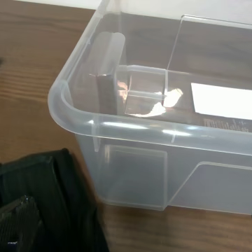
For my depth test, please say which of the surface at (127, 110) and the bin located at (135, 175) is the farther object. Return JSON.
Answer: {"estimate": "surface at (127, 110)"}
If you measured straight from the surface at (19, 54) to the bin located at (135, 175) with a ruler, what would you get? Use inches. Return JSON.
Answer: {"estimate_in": 13.3}
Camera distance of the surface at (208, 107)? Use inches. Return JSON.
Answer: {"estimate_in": 13.1}
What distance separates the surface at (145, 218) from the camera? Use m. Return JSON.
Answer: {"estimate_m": 0.220}
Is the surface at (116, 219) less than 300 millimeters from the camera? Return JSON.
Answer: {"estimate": true}
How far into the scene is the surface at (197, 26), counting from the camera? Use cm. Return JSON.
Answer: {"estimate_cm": 32.9}
